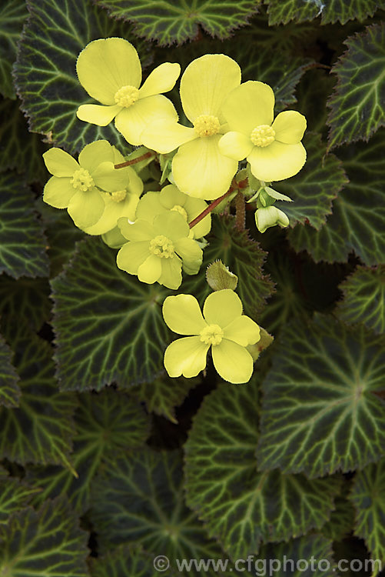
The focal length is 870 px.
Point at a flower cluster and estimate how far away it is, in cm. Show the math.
Location: (191, 181)
Edge pixels: (129, 42), (226, 379)
Span in pixels = √((226 - 129)² + (379 - 42)²) = 351 px
Physical span ≈ 12.4 cm
Distance from the camera = focal length · physical span / span in pixels = 870 · 12.4 / 351 = 30.7 cm
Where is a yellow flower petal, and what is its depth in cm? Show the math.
Location: (208, 85)
Edge pixels: (186, 115), (227, 56)
Span in pixels = √((227 - 186)² + (115 - 56)²) = 72 px
Physical span ≈ 2.5 cm
Distance from the camera = focal length · physical span / span in pixels = 870 · 2.5 / 72 = 30.2 cm
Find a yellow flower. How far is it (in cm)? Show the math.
Location: (205, 131)
Edge pixels: (190, 195), (210, 54)
Span in pixels = √((210 - 190)² + (195 - 54)²) = 142 px
Physical span ≈ 4.8 cm
Distance from the camera = focal length · physical span / span in pixels = 870 · 4.8 / 142 = 29.4 cm
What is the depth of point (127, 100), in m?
0.317
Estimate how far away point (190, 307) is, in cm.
30.7
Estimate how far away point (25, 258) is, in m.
0.416
